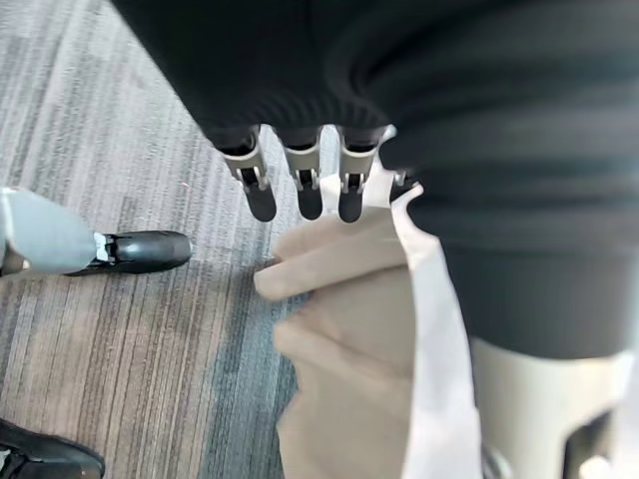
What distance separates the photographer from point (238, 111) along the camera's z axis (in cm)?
8.1

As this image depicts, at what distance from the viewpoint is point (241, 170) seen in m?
0.135

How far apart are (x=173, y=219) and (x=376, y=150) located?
1.650 feet

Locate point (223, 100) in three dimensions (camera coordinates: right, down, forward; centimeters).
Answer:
(-2.7, -3.8, 7.7)

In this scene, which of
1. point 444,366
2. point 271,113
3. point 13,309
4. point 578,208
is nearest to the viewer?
point 578,208

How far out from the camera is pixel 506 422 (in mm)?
69

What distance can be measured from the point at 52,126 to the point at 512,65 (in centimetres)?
66.8

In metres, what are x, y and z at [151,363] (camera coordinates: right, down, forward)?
(-0.296, 0.192, 0.507)

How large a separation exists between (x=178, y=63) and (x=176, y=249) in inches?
19.71

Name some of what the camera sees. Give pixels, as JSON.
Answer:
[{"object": "beige bed skirt", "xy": [339, 340]}]

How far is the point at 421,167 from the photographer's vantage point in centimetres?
6.3

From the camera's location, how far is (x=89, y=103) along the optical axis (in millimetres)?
505

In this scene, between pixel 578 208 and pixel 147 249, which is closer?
pixel 578 208

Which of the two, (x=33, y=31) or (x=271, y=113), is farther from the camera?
(x=33, y=31)

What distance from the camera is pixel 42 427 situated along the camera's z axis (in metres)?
0.450

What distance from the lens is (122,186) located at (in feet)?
1.681

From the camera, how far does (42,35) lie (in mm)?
491

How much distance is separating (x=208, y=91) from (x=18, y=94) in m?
0.647
